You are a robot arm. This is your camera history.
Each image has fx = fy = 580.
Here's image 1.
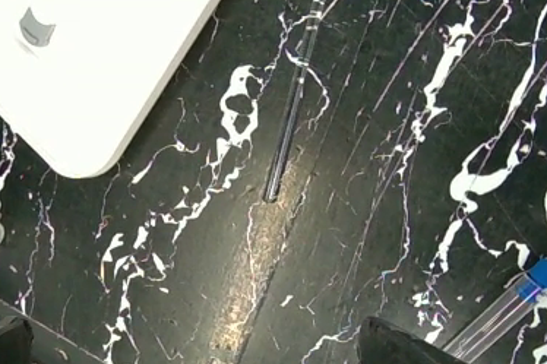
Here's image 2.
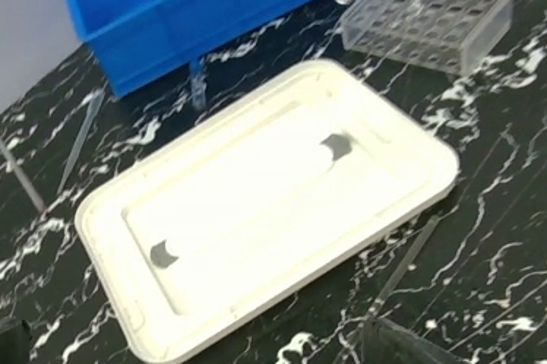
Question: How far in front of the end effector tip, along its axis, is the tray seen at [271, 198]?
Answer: 28.4 cm

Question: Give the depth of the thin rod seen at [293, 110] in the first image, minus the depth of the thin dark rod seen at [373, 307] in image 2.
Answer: -10.5 cm

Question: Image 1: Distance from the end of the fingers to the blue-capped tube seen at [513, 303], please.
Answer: 18.4 cm

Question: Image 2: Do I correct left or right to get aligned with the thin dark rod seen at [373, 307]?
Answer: Right

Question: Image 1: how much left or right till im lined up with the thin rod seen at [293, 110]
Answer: Right by 5.0 cm

